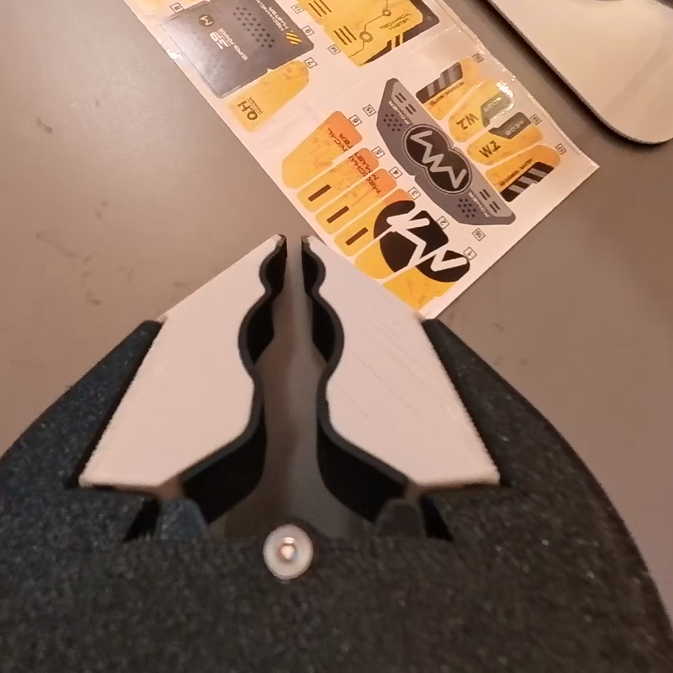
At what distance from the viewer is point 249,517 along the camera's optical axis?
13.7cm

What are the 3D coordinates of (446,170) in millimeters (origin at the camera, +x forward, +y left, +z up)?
(176, -45, 71)

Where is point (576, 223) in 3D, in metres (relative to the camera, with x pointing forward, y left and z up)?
(0.190, -0.103, 0.051)

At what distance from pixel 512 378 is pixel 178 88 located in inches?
6.65

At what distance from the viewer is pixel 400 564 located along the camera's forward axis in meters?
0.06

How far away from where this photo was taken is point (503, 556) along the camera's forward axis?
62 mm

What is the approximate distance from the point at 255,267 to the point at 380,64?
0.13m

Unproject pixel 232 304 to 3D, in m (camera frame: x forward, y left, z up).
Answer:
(0.099, 0.026, 0.008)

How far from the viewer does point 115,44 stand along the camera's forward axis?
0.14m

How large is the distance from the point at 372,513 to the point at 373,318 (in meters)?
0.04

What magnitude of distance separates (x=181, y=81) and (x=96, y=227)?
0.221 ft

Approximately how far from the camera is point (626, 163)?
8.01 inches

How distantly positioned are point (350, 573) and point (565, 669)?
0.02 meters

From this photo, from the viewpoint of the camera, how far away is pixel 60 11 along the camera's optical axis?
14.0cm

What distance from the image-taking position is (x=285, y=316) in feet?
0.49

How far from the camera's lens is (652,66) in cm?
21.4

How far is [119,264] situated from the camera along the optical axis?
0.443ft
